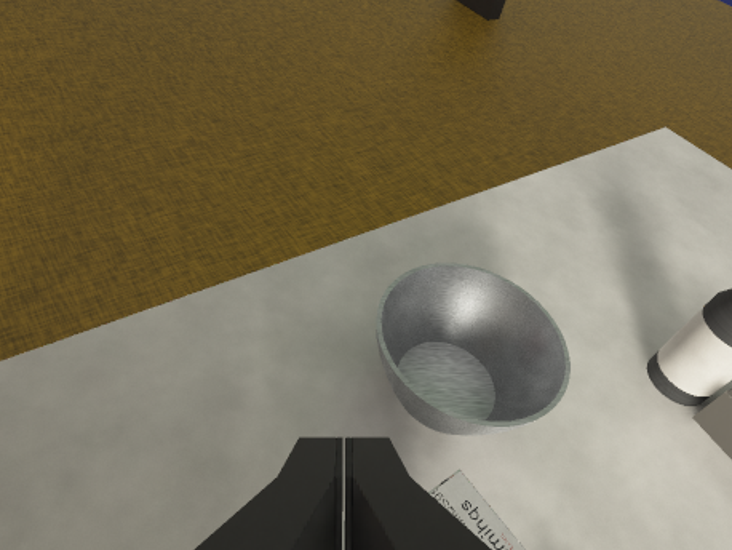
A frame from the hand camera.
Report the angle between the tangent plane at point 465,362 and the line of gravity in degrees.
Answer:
89
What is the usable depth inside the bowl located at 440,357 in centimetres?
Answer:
6
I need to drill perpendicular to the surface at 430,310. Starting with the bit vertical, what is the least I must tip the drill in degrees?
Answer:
65
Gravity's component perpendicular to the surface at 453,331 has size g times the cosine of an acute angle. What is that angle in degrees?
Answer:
62
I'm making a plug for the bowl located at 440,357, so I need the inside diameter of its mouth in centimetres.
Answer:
12
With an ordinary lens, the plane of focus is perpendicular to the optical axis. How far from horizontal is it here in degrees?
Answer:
45
